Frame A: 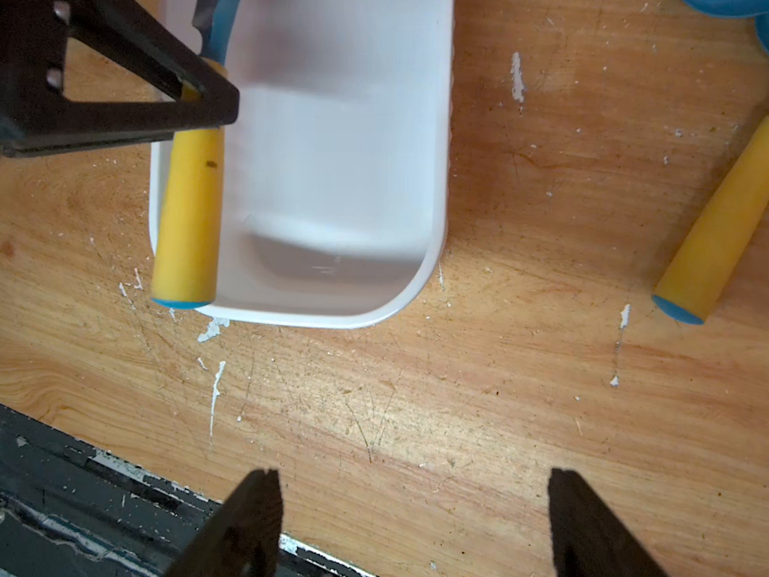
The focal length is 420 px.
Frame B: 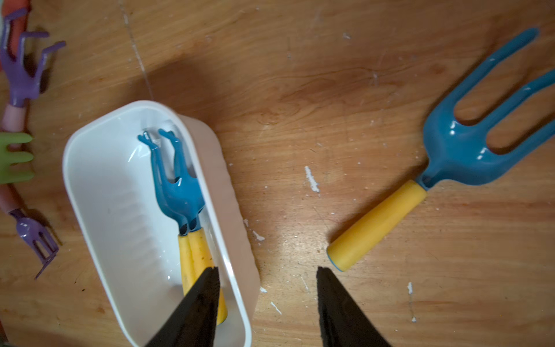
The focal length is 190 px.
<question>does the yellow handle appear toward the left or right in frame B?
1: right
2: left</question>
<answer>1</answer>
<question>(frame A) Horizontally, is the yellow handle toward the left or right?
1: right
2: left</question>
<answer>1</answer>
